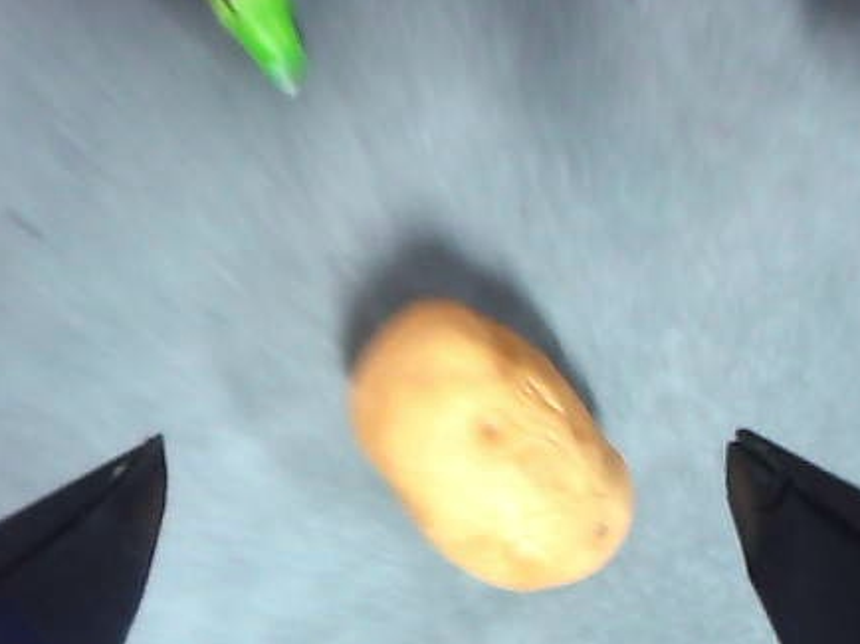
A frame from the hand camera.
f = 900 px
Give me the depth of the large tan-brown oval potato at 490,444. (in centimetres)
Somewhere near 23.4 centimetres.

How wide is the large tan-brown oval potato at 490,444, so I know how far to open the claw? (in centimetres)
Roughly 5.5 centimetres.

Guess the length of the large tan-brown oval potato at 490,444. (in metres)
0.091 metres, roughly.

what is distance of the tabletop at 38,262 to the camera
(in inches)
Roughly 10.3 inches from the viewpoint.

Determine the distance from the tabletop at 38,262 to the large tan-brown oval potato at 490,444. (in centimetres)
approx 14.1 centimetres

